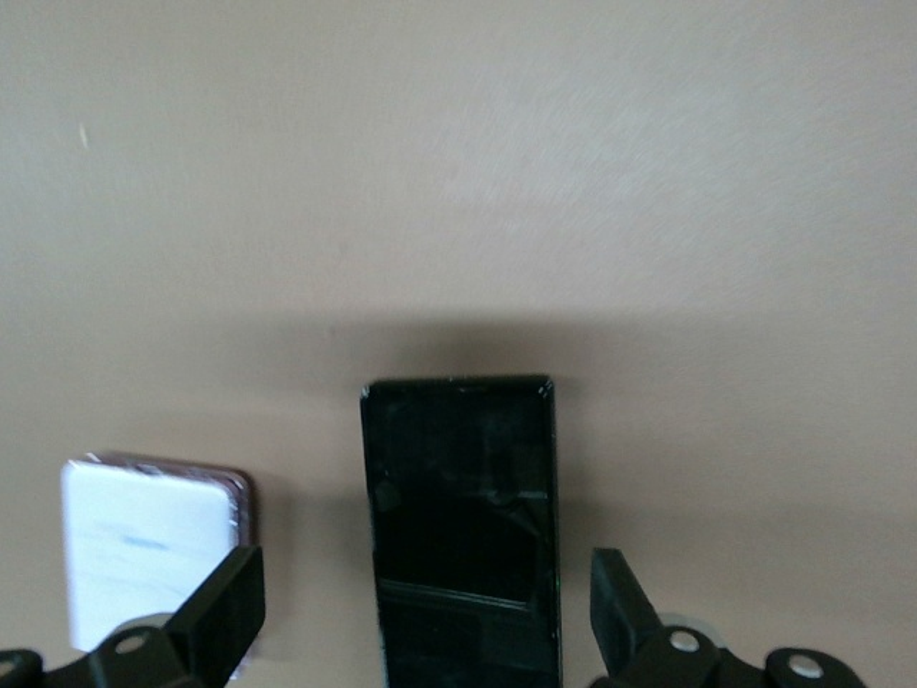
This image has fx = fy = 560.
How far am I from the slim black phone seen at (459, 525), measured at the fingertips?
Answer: approx 3.0 centimetres
